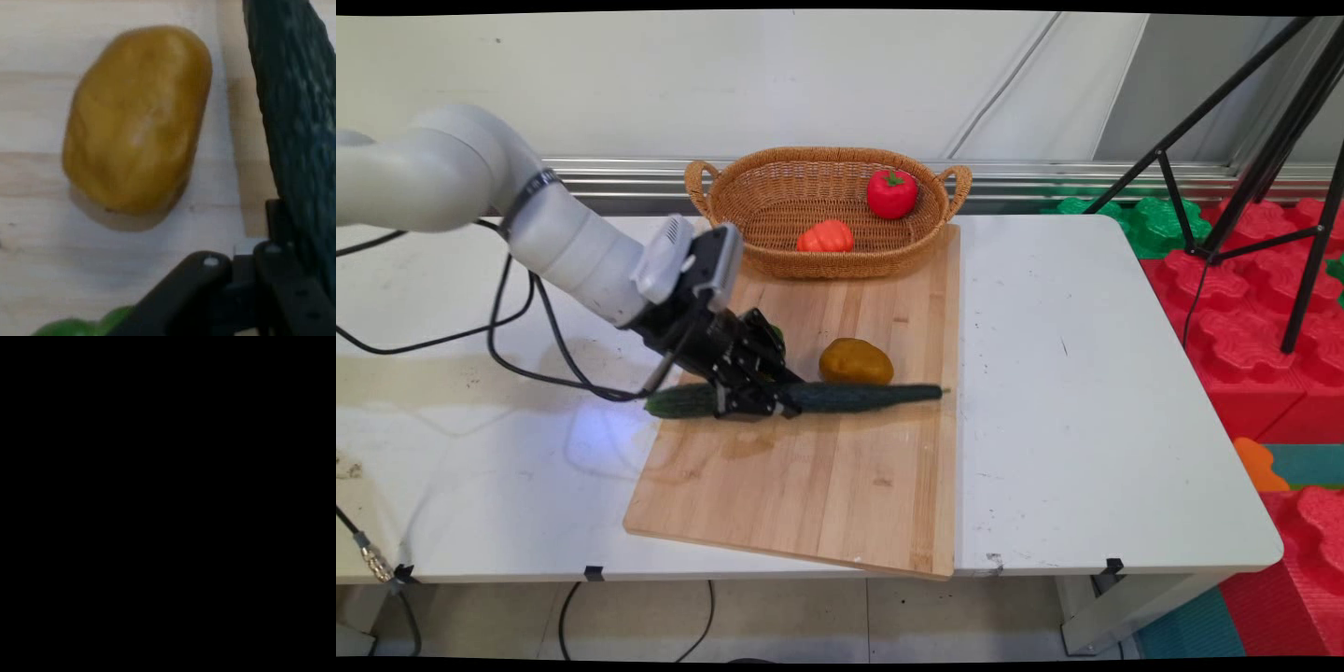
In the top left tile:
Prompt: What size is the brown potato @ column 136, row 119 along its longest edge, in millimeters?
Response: approx. 87mm

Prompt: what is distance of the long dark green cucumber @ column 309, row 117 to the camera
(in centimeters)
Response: approx. 16.6cm

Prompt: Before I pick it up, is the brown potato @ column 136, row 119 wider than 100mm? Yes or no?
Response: no

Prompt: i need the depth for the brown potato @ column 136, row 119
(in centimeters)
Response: approx. 23.4cm

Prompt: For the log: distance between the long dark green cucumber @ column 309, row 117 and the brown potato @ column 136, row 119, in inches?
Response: approx. 3.7in

